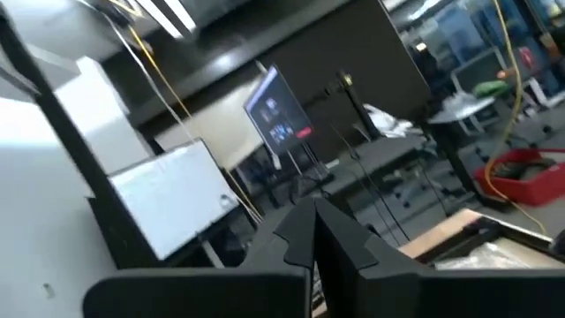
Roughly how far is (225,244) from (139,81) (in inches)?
89.78

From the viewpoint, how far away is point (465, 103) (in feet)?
7.33

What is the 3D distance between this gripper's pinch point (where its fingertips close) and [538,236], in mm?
697

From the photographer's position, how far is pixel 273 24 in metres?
3.42

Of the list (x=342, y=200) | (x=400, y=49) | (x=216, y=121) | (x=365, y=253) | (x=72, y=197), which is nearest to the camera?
(x=365, y=253)

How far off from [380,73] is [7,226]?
3.88m

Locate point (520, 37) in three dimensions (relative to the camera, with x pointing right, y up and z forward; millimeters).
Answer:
(2862, 1522, 3487)

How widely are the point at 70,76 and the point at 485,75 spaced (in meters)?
4.41

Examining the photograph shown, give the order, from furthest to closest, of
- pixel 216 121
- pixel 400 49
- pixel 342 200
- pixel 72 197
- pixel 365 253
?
pixel 216 121, pixel 400 49, pixel 72 197, pixel 342 200, pixel 365 253

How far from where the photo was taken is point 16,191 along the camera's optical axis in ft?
8.24

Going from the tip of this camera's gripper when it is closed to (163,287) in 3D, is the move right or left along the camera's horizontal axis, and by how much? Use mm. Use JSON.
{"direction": "left", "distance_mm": 26}

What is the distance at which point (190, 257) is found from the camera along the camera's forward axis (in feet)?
9.91

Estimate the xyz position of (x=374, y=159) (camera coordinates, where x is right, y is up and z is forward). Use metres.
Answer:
(0.335, 0.006, 1.104)

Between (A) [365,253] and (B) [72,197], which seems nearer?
(A) [365,253]

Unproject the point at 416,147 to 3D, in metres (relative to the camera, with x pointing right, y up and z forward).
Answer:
(0.441, 0.045, 0.980)

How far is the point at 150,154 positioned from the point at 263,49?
182.4cm

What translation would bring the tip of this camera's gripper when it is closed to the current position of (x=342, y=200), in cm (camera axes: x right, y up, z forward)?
(17.7, -11.6, 88.1)

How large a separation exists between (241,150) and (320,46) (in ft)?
5.26

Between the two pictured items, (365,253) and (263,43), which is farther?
(263,43)

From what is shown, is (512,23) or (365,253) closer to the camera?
(365,253)

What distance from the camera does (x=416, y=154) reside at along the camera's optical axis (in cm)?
98.7

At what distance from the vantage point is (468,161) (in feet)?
10.34

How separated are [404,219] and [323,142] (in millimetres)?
1104

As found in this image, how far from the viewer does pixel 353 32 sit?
3324 mm

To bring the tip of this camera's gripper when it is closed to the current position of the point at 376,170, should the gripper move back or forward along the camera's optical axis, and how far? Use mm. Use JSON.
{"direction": "forward", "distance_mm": 883}

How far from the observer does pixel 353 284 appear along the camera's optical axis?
60 millimetres

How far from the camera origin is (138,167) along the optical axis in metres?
2.83
